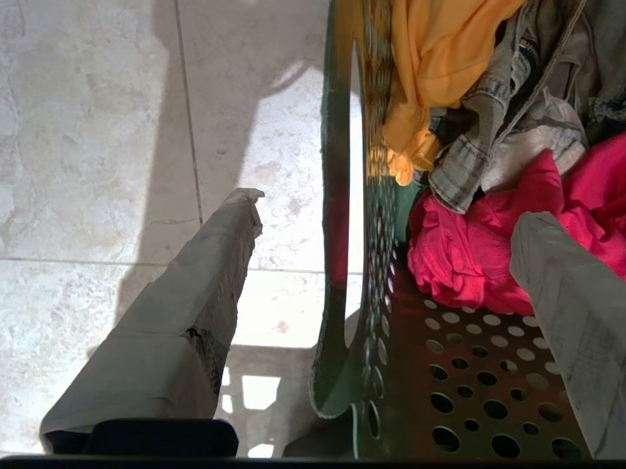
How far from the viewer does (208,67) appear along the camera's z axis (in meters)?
0.454

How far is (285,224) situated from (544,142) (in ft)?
0.944

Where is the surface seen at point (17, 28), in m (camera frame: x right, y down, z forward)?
(-0.294, -0.206, 0.451)

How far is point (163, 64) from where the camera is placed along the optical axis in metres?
0.455

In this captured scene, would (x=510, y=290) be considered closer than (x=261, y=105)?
Yes

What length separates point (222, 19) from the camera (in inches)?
17.20

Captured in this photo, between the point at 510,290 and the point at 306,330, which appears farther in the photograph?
the point at 306,330

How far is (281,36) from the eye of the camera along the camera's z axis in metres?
0.438

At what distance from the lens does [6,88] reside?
1.547 ft

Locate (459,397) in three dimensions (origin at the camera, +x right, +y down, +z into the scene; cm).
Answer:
(10.3, 11.5, 29.1)

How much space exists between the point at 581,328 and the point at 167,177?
475 mm

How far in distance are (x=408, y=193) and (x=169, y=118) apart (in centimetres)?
26.9

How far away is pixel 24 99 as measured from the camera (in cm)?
47.5

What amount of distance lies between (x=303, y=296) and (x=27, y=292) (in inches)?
14.19

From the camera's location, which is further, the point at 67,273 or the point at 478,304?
the point at 67,273

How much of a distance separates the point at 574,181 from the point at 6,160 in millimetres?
579

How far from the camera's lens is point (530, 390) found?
0.966 ft

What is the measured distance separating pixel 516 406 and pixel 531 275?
0.709 feet

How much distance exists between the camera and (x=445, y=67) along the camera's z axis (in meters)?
0.267

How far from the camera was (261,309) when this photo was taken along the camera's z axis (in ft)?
1.815

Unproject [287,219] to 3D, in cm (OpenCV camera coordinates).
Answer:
(-3.0, -1.8, 50.4)
